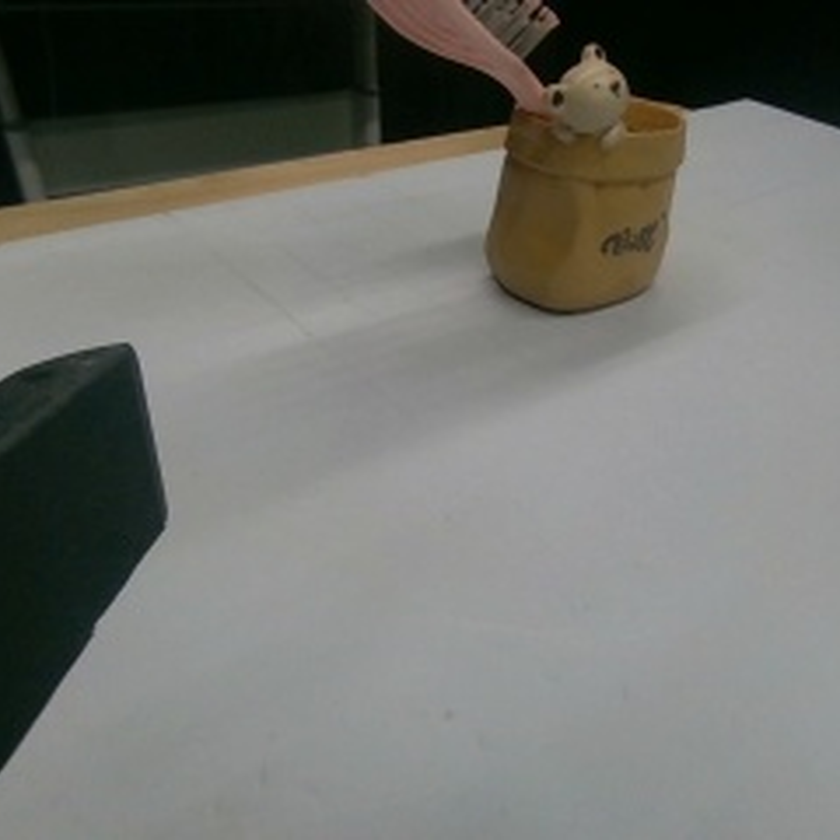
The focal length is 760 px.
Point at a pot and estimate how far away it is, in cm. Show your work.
Location: (586, 211)
Opposite edges: (562, 314), (596, 138)
Apparent span = sqrt((596 - 562)**2 + (314 - 138)**2) = 179 px
Actual span ~ 7.4 cm
Depth = focal length * actual span / apparent span = 760 * 7.4 / 179 = 31.4 cm
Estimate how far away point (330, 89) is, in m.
1.806
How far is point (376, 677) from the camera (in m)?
0.182
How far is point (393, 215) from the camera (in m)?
0.418
